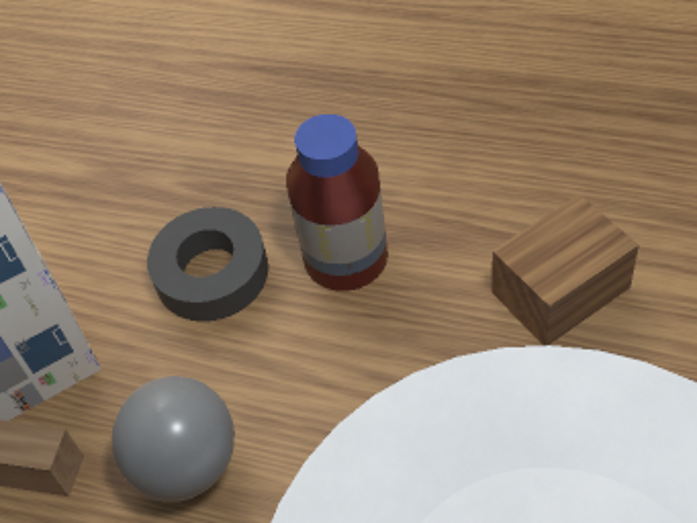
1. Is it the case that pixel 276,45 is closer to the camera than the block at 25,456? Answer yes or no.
No.
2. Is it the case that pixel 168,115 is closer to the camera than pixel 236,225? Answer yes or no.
No.
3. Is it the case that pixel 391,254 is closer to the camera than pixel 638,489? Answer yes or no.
No.
